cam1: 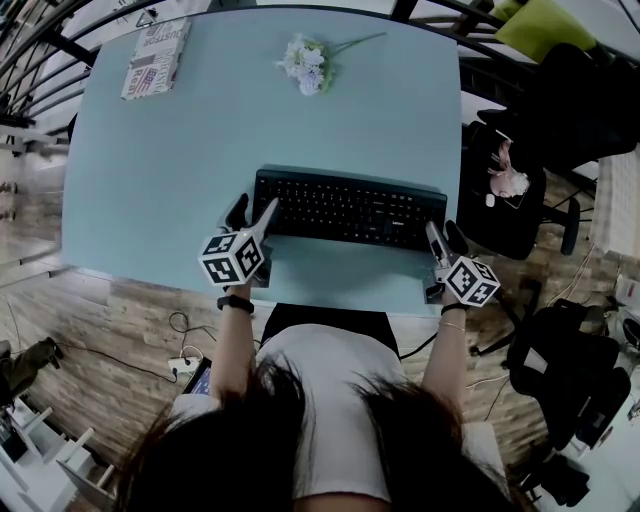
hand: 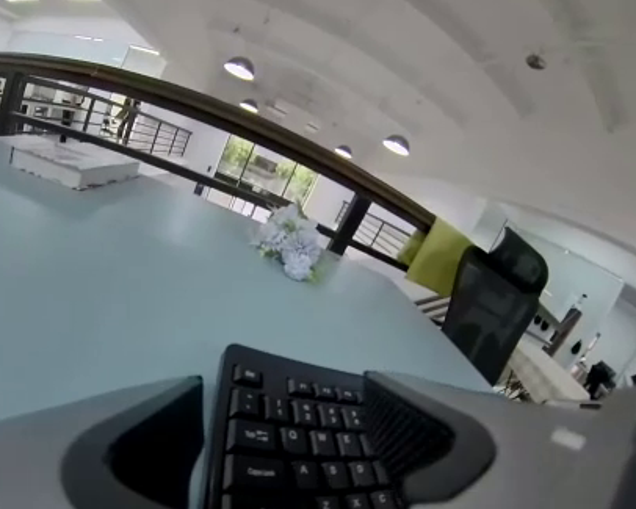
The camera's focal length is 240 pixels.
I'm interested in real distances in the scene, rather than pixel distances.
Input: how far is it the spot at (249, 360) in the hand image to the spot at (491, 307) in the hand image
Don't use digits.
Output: One hundred nine centimetres
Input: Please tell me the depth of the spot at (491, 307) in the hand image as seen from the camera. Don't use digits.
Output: Ninety centimetres
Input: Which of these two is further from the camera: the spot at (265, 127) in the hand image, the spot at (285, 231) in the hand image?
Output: The spot at (265, 127) in the hand image
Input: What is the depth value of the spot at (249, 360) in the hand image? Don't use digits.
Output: Fifteen centimetres
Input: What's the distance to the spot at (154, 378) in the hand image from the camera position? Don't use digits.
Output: Twelve centimetres
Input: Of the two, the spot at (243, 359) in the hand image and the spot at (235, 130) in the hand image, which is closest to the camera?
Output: The spot at (243, 359) in the hand image
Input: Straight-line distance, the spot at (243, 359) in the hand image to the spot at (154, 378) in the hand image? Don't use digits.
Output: Six centimetres
